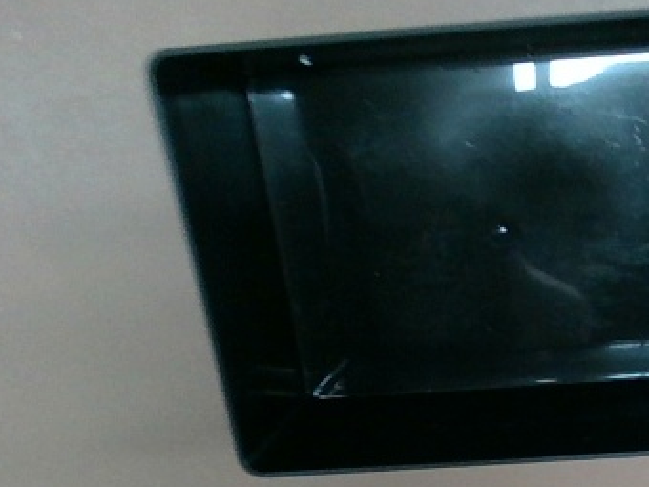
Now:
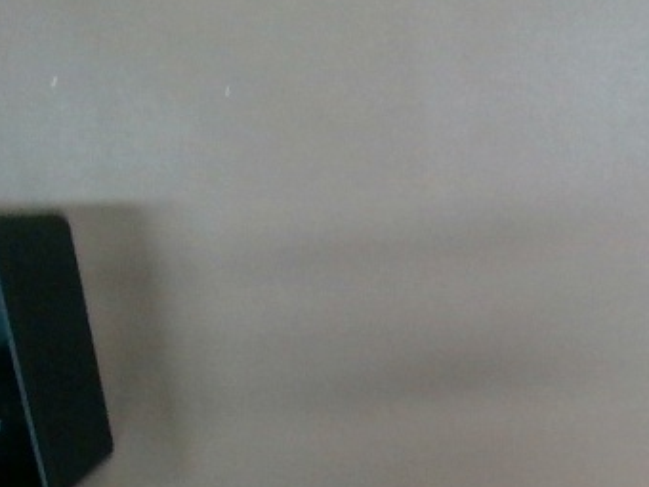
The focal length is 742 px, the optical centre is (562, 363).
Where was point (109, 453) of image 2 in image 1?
out of view
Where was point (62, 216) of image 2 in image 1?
out of view
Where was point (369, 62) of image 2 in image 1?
out of view
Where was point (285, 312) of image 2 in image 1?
[124, 310]
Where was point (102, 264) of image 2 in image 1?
out of view
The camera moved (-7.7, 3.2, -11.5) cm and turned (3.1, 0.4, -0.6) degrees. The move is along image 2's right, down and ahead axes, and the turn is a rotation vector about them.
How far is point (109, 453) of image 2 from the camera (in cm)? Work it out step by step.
In image 1: out of view, so can't triangulate
Estimated depth ≈ 66.8 cm
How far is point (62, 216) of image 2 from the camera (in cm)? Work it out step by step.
In image 1: out of view, so can't triangulate
Estimated depth ≈ 61.4 cm
